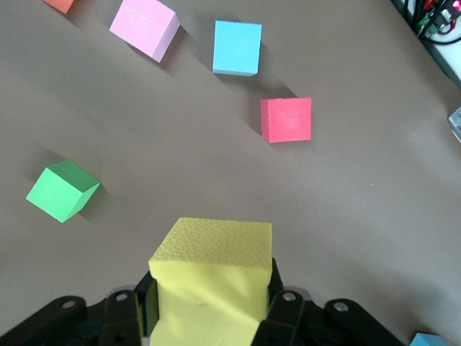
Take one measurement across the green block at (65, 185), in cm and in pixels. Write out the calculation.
Actual span ≈ 8.2 cm
Edges: (47, 212), (79, 166)
Span in the image = √((79 - 47)² + (212 - 166)²) = 56 px
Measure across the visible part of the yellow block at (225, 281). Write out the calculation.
Actual span ≈ 5.2 cm
Edges: (158, 281), (269, 281)
Span in the image = 269 - 158 = 111 px
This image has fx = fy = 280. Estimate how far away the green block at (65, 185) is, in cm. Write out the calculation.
Distance from the camera = focal length × actual span / span in the image = 280 × 8.2 / 56 = 41.0 cm
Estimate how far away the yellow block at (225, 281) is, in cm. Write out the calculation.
Distance from the camera = focal length × actual span / span in the image = 280 × 5.2 / 111 = 13.1 cm
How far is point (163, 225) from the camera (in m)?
0.489
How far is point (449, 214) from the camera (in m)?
0.522
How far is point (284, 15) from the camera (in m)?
0.411
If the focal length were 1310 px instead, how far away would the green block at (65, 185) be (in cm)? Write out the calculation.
Distance from the camera = focal length × actual span / span in the image = 1310 × 8.2 / 56 = 191.8 cm
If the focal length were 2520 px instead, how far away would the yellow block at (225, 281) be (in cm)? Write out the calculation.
Distance from the camera = focal length × actual span / span in the image = 2520 × 5.2 / 111 = 118.1 cm
